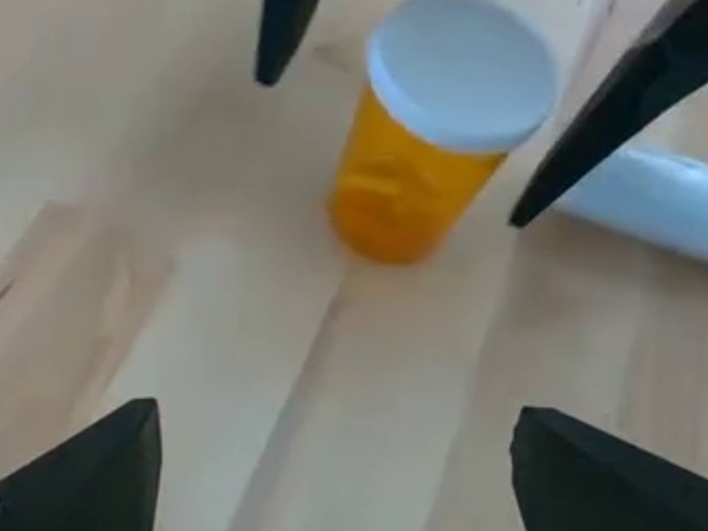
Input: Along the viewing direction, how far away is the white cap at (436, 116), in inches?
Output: 6.1 in
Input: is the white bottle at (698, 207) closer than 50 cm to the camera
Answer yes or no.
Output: yes
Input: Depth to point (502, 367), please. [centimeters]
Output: 20.5 cm
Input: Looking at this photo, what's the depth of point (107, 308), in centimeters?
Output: 18.1 cm
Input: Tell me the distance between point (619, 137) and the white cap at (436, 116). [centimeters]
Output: 4.6 cm
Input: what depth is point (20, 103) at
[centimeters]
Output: 20.3 cm
